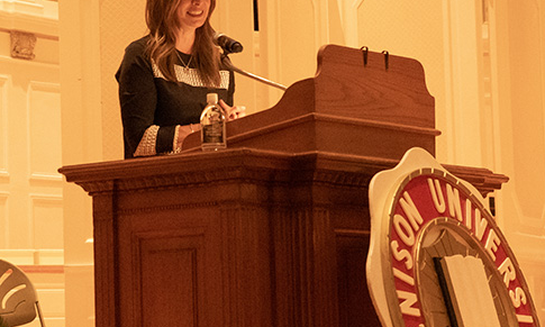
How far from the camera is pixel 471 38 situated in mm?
6565

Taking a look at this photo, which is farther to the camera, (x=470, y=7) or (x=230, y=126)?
(x=470, y=7)

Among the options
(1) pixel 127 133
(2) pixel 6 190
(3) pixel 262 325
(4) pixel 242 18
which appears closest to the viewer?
(3) pixel 262 325

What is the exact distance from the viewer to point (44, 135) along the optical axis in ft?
28.7

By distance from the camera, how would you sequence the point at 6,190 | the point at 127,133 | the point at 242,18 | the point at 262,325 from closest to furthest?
1. the point at 262,325
2. the point at 127,133
3. the point at 242,18
4. the point at 6,190

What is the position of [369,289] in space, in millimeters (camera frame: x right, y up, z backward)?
(202, -264, -2973)

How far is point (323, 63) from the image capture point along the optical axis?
3170 millimetres

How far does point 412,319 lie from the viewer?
2970 millimetres

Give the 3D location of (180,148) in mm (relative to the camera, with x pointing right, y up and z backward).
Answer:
(-224, 36, -3439)

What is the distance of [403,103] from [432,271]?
19.2 inches

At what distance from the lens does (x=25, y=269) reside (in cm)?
754

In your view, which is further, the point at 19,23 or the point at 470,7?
the point at 19,23

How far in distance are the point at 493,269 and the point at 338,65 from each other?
0.60 meters

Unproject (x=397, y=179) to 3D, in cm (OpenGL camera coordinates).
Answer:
(27, -3, -309)

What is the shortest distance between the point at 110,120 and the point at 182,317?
3158 millimetres

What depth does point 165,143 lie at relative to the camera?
137 inches

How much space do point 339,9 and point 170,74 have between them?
3567mm

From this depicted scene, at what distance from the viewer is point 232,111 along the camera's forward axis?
134 inches

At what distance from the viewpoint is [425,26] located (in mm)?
6773

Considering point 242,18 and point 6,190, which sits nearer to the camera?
point 242,18

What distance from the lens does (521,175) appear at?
6.80 metres

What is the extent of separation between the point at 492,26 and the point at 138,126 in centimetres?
347

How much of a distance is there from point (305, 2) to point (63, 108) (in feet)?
4.57
